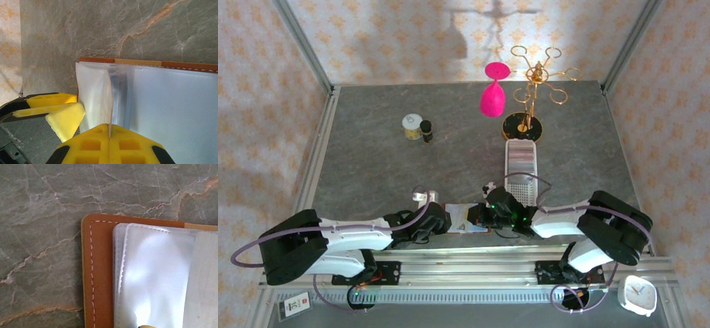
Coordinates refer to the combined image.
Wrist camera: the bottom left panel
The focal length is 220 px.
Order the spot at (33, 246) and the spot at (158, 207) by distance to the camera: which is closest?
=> the spot at (33, 246)
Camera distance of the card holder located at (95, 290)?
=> about 8.9 centimeters
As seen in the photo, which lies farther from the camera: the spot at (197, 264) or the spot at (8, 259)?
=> the spot at (197, 264)
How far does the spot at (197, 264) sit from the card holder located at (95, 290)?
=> about 5.3 centimeters
